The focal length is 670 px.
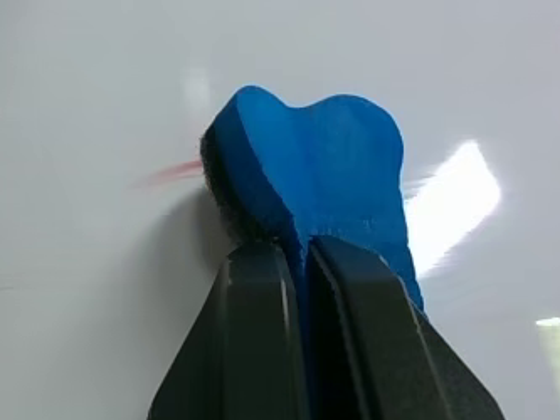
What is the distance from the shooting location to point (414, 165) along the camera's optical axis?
131 mm

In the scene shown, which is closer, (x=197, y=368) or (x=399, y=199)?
(x=197, y=368)

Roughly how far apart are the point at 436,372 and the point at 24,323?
0.072 metres

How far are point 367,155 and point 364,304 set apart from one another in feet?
0.167

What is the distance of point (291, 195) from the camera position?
10.4cm

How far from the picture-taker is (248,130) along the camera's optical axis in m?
0.109

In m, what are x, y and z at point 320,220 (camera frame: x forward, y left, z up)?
(0.105, -0.006, -0.002)

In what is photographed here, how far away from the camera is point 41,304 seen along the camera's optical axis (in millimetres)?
112

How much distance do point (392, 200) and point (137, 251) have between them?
0.046m

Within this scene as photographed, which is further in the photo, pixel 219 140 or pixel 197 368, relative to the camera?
pixel 219 140

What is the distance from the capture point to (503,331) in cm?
11.9

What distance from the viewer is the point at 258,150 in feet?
0.349

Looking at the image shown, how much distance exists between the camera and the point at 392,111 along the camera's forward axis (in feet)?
0.446

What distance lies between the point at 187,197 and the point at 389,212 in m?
0.037

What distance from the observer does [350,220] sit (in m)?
0.111

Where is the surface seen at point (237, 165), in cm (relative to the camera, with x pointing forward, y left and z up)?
(10.8, 0.7, 0.7)

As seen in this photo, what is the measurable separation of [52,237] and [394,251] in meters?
0.060

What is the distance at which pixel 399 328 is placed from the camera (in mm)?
72

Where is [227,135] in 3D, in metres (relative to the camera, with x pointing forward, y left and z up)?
(0.112, 0.009, 0.013)

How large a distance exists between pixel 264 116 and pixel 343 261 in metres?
0.040
